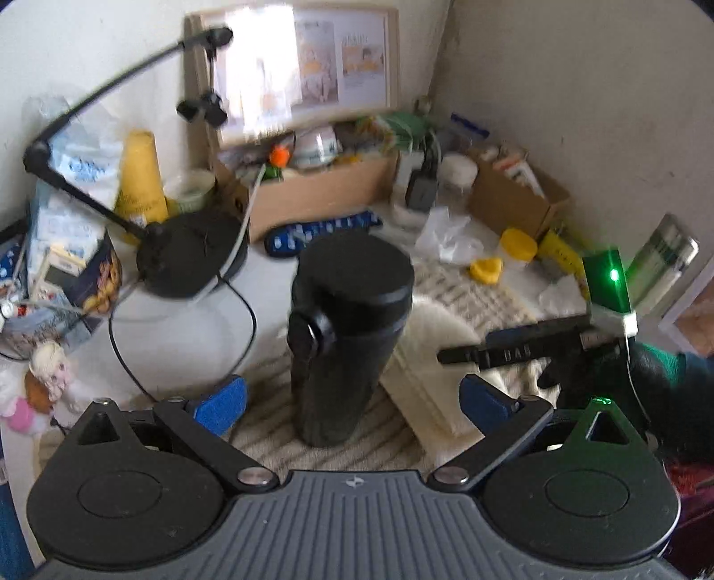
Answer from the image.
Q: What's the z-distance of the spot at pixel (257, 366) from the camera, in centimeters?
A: 32.9 cm
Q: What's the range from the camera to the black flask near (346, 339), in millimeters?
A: 150 mm
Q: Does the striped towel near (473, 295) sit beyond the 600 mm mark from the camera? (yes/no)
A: No
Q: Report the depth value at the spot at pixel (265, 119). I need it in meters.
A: 0.453 m
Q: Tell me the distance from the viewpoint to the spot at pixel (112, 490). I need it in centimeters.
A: 4.5 cm
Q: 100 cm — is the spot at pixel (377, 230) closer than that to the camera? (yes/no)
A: Yes
